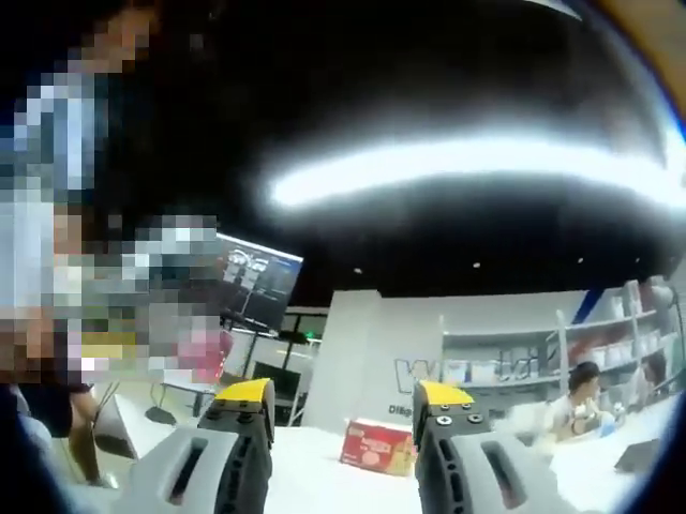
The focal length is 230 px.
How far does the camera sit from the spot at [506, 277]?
It's roughly 2402 mm from the lens.
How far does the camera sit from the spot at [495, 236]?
It's roughly 1993 mm from the lens.
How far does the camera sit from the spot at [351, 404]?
It's roughly 2534 mm from the lens.
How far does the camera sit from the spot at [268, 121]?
It's roughly 1510 mm from the lens.
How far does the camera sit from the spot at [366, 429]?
It's roughly 629 mm from the lens.
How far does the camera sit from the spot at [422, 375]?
It's roughly 2579 mm from the lens.
